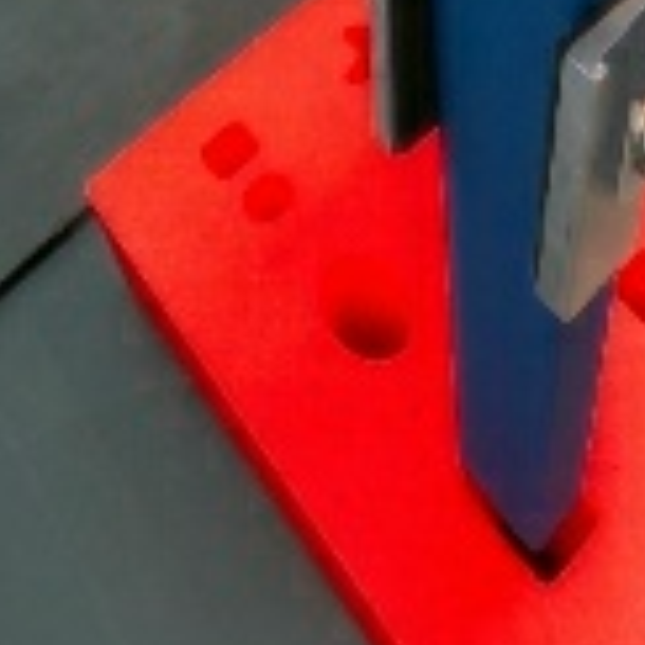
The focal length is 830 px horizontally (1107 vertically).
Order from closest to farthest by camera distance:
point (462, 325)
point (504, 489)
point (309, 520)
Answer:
point (462, 325) → point (504, 489) → point (309, 520)

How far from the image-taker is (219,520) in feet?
1.016

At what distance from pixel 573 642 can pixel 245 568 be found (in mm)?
125

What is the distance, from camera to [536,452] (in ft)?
0.639

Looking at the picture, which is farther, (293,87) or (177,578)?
(293,87)

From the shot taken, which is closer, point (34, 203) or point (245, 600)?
point (245, 600)

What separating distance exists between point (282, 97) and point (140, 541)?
136 mm

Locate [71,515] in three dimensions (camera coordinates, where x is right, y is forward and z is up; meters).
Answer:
(-0.092, 0.322, -0.054)

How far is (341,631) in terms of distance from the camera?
28.2cm

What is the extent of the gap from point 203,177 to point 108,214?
0.116ft

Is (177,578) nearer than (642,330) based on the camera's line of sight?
No

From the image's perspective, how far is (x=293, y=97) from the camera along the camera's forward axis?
0.326m

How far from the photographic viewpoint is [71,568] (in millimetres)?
312

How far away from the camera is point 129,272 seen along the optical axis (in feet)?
1.079

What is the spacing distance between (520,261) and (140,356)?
8.62 inches

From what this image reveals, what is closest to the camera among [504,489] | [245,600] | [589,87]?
[589,87]

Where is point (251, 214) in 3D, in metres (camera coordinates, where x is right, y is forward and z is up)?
(-0.025, 0.312, 0.030)

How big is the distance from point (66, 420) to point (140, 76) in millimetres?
123

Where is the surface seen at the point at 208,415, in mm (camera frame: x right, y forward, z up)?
(-43, 330, -27)

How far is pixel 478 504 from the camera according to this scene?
24.0cm

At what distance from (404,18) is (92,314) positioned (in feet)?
0.805

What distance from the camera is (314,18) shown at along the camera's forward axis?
0.343 metres

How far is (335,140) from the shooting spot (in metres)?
0.313
